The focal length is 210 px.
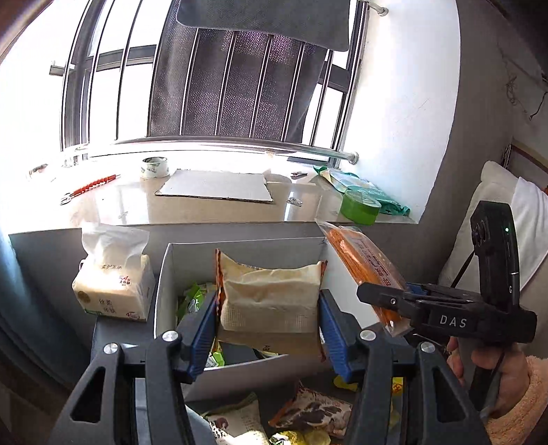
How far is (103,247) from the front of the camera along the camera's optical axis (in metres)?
0.268

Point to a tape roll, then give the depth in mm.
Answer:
(155, 167), 520 mm

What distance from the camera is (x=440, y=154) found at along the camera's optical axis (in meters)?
0.509

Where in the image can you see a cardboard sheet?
(216, 186)

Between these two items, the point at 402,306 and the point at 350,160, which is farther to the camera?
the point at 350,160

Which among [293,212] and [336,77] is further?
[336,77]

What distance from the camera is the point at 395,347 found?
0.213 ft

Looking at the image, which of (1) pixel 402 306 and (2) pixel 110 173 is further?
(2) pixel 110 173

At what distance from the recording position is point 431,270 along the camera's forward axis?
2.761 feet

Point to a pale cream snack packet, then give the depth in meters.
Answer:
(270, 294), 0.108 meters

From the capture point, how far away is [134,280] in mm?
267

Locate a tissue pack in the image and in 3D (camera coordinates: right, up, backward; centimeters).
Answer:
(113, 280), at (-24.3, -8.2, -25.0)

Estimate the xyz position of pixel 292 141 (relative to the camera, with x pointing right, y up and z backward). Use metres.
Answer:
(0.073, 0.325, -0.819)

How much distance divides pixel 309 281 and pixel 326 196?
1.763 feet

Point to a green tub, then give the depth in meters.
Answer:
(361, 207), 0.480 meters

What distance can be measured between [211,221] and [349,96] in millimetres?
867

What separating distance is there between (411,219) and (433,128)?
0.331m

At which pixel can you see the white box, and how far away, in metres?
(190,252), 0.315 metres

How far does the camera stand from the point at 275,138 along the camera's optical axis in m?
0.789

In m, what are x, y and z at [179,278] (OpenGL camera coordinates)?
(-0.158, -0.092, -0.328)

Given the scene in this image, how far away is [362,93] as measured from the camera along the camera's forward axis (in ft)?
2.662

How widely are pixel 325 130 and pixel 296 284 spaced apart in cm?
92.6

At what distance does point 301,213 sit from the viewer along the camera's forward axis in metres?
0.477
